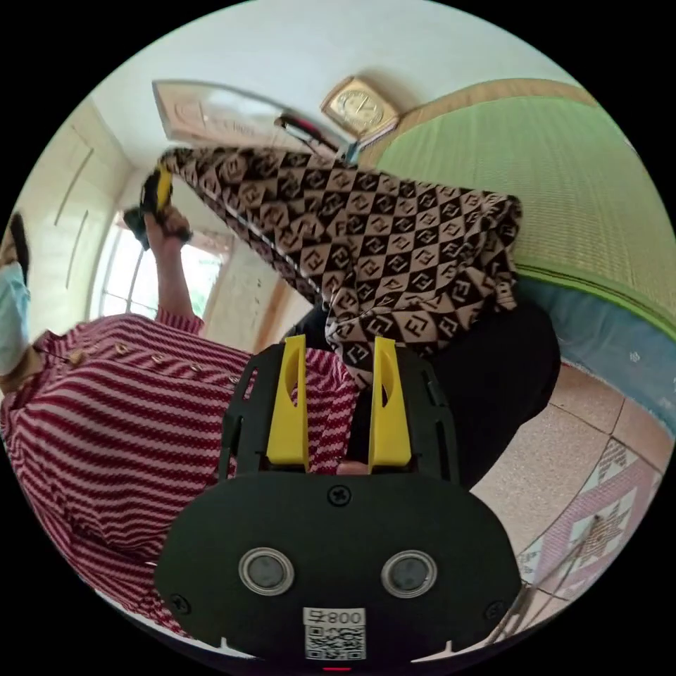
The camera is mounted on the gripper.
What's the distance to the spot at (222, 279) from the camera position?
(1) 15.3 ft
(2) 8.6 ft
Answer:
(2)
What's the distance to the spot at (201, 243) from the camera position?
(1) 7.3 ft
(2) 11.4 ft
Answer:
(1)
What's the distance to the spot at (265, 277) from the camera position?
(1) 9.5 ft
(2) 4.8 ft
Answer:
(1)
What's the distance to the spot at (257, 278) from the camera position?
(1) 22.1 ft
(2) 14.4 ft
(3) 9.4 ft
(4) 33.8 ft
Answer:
(3)
